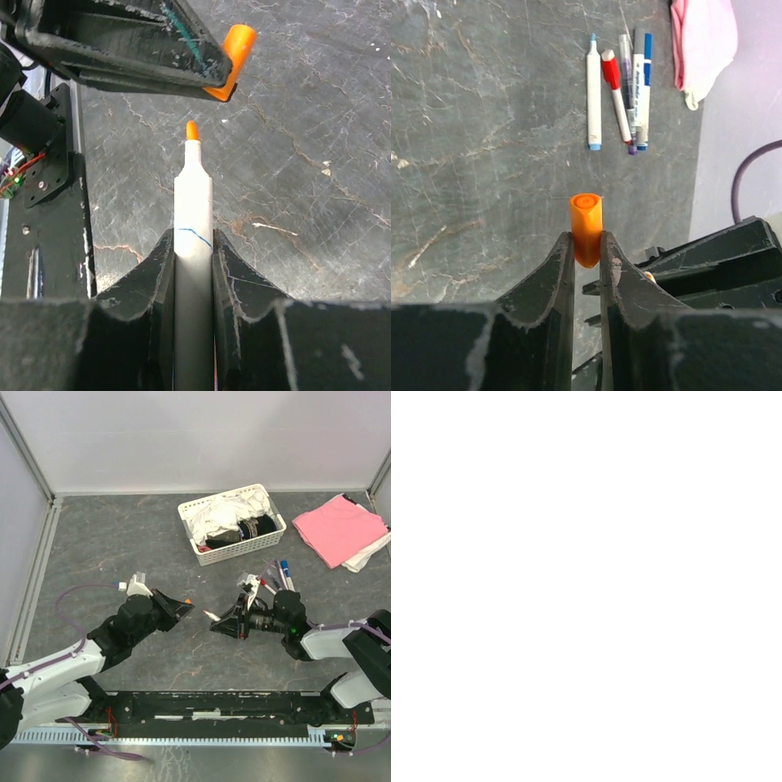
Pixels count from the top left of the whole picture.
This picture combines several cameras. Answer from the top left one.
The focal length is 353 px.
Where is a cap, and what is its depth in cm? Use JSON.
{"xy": [233, 55], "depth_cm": 14.6}
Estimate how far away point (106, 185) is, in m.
0.358
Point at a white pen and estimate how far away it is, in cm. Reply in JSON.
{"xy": [193, 204], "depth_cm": 11.6}
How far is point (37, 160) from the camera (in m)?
0.421
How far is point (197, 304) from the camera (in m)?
0.107
